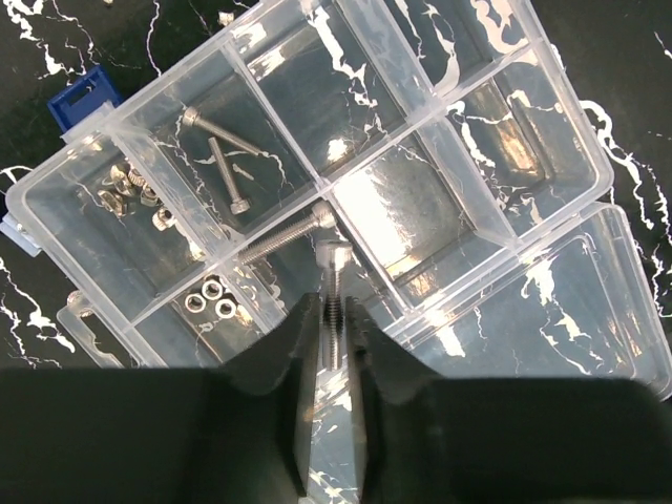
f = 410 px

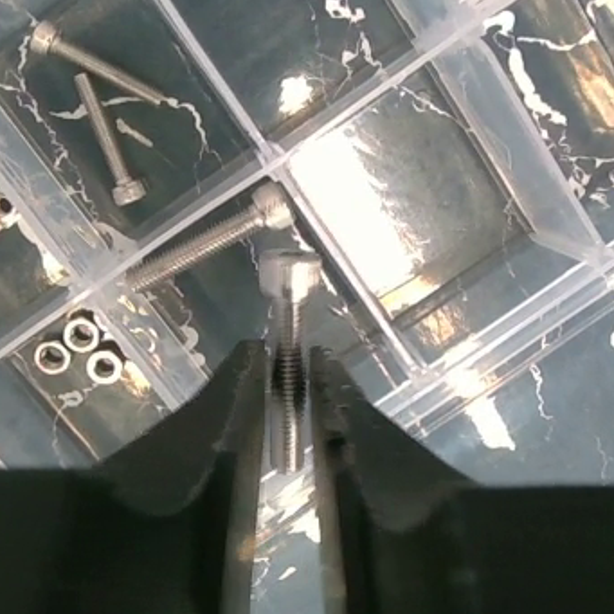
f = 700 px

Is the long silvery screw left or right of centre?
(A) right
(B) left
(B)
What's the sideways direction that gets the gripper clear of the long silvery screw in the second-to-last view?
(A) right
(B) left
(A)
